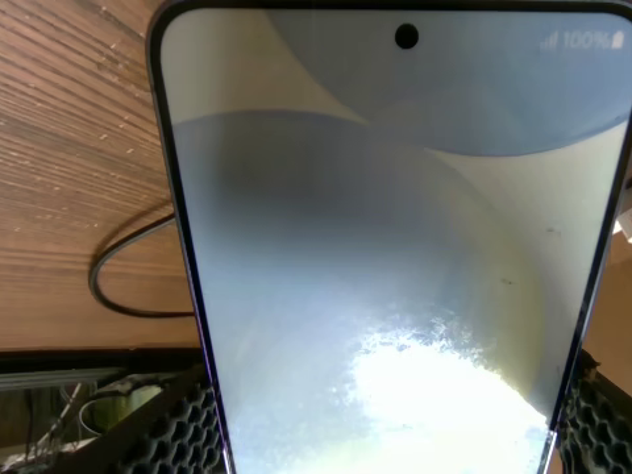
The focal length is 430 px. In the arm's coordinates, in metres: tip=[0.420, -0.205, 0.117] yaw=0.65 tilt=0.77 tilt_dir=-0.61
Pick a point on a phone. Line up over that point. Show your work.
Phone: at (399, 136)
Going straight down, the gripper lands at: (367, 389)
Gap right in the image ≈ 0.015 m
Gap up in the image ≈ 0.045 m
Image right, in the arm's axes = (cos(yaw), sin(yaw)) = (cos(0.65), sin(0.65)) = (0.796, 0.605)
Image up, in the arm's axes = (-sin(yaw), cos(yaw)) = (-0.605, 0.796)
Move = gap right × image right + gap up × image up = 0.015 × (0.796, 0.605) + 0.045 × (-0.605, 0.796) = (-0.015, 0.045) m
Goal = tip + move = (0.420, -0.205) + (-0.015, 0.045) = (0.405, -0.160) m
Length of the move = √((-0.015)² + 0.045²) = 0.047 m
Already lined up (within 0.02 m)? 0.047 ≥ 0.02, so no
